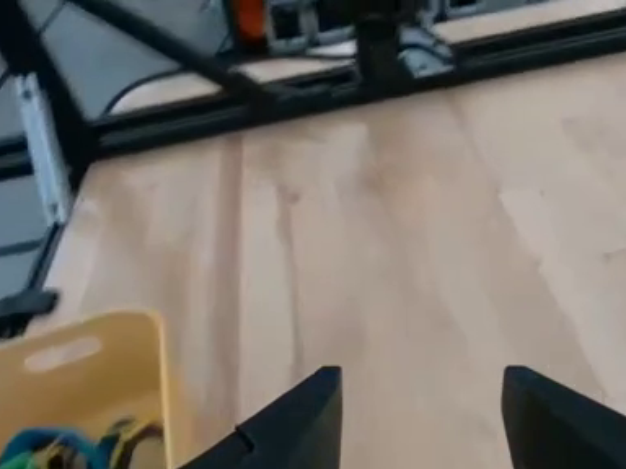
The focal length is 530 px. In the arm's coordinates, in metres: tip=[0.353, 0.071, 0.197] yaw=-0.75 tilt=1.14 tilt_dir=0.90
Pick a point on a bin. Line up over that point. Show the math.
Bin: pixel (59, 383)
Spot straight below the gripper: below the image
Offset right in the image ≈ -0.238 m
Offset up in the image ≈ 0.131 m
Image right, in the arm's axes = (cos(yaw), sin(yaw)) = (cos(-0.75), sin(-0.75)) = (0.732, -0.682)
Image up, in the arm's axes = (-sin(yaw), cos(yaw)) = (0.682, 0.732)
Move = offset right × image right + offset up × image up = -0.238 × (0.732, -0.682) + 0.131 × (0.682, 0.732) = (-0.085, 0.258) m
Target = tip + move = (0.353, 0.071) + (-0.085, 0.258) = (0.268, 0.329) m
Distance to move = √((-0.085)² + 0.258²) = 0.272 m
Lined up to begin with (within 0.02 m)? 0.272 ≥ 0.02, so no
